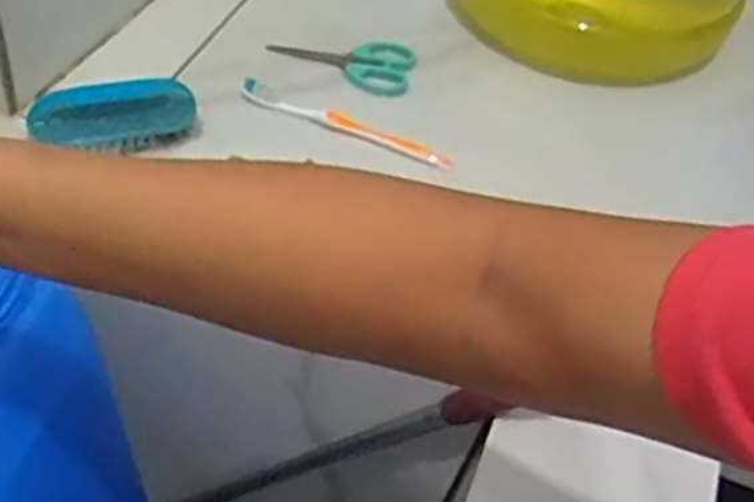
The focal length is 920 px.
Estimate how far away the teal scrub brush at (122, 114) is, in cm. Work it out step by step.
Edge pixels: (25, 127), (197, 108)
True size across the line of sight ≈ 12.8 cm
Size in pixels = √((197 − 25)² + (127 − 108)²) = 173 px
Distance = focal length × true size ÷ size in pixels = 920 × 12.8 ÷ 173 = 68.1 cm
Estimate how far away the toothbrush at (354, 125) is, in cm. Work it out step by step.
Edge pixels: (241, 86), (450, 167)
True size across the line of sight ≈ 17.5 cm
Size in pixels = √((450 − 241)² + (167 − 86)²) = 224 px
Distance = focal length × true size ÷ size in pixels = 920 × 17.5 ÷ 224 = 71.9 cm
